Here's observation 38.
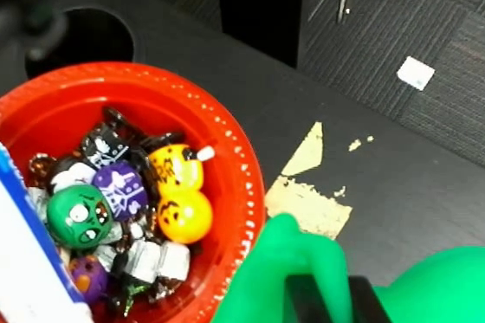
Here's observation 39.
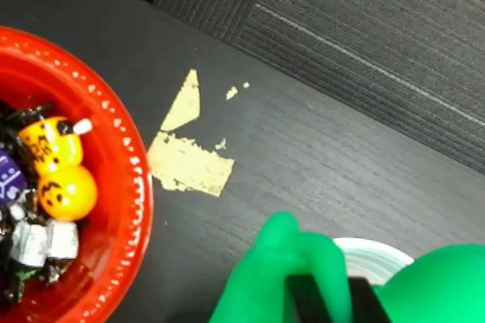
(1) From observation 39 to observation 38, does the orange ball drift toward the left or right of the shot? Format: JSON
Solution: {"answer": "right"}
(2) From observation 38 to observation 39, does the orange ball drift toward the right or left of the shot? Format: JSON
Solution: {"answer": "left"}
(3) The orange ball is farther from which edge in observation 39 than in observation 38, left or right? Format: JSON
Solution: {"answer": "right"}
